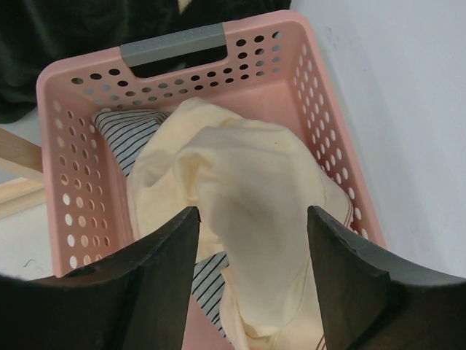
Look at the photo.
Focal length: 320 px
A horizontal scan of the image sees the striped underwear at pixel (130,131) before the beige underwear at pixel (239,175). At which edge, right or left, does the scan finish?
right
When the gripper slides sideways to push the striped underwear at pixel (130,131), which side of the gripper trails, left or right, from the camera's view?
right
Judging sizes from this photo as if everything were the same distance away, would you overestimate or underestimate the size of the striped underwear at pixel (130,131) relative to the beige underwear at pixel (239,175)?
underestimate
